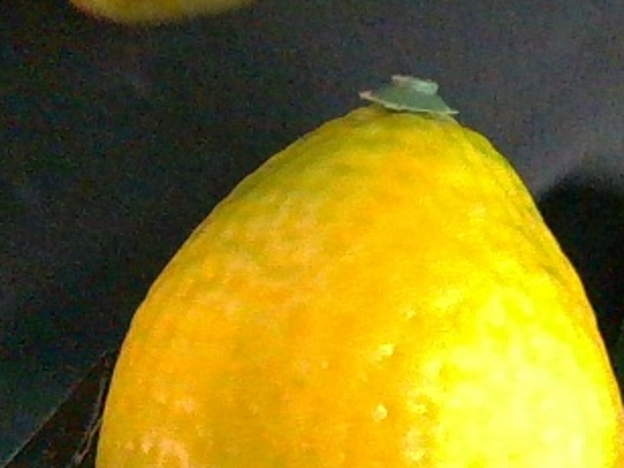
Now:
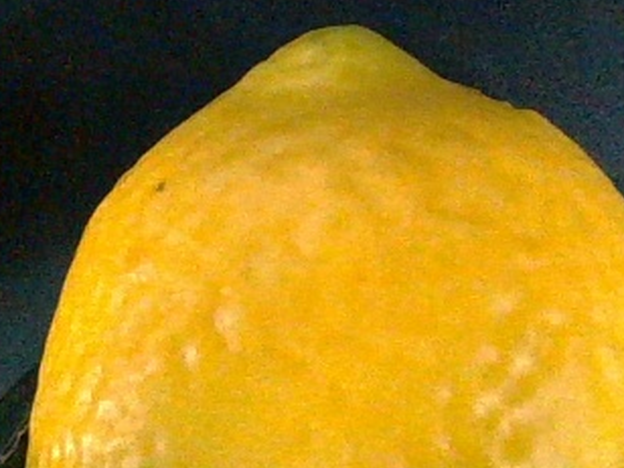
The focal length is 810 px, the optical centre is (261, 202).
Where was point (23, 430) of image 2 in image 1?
on the gripper
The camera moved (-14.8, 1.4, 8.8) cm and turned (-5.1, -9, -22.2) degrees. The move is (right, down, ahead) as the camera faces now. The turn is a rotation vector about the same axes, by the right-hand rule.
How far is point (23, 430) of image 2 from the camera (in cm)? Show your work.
Match in image 1: it moves with the camera, so can't triangulate
Depth ≈ 7.9 cm
